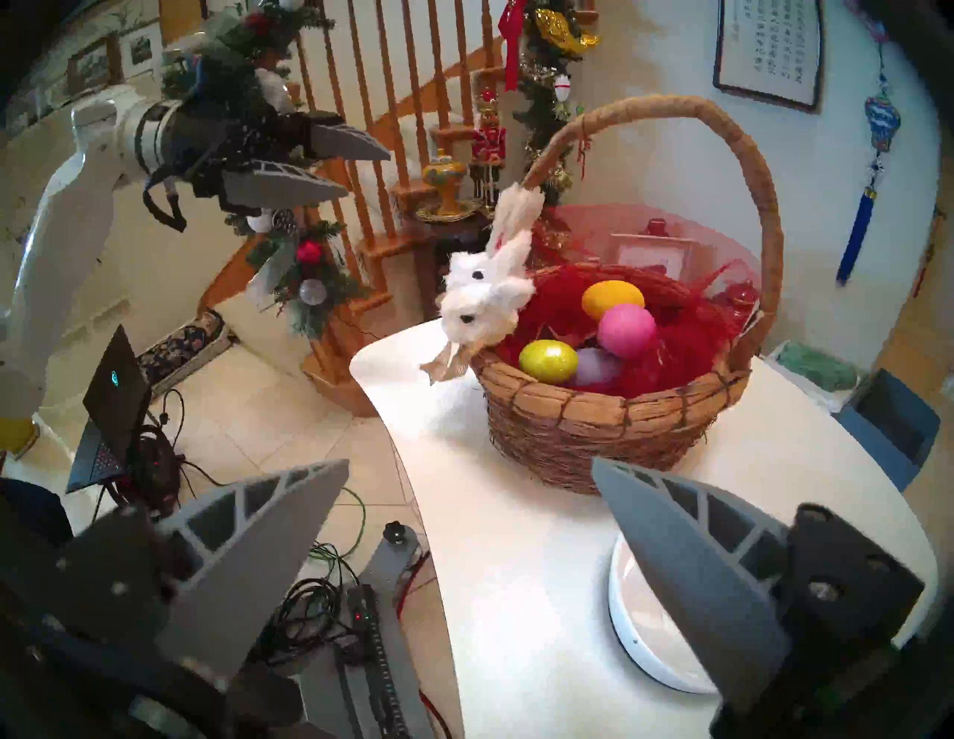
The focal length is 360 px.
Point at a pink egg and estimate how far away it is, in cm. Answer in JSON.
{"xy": [628, 330], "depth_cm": 24.6}
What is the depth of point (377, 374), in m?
0.468
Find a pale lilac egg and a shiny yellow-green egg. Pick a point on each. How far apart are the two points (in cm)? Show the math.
Pale lilac egg: at (596, 367), depth ≈ 27.4 cm
Shiny yellow-green egg: at (547, 362), depth ≈ 26.6 cm
Gap across the image ≈ 4.0 cm
Depth gap = 27.4 − 26.6 = 0.8 cm
Total distance = √(gap across the image² + depth gap²) = √(4.0² + 0.8²) = 4.1 cm
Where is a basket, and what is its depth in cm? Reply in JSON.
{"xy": [594, 418], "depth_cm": 22.8}
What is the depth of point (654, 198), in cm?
133.5
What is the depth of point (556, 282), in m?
0.369
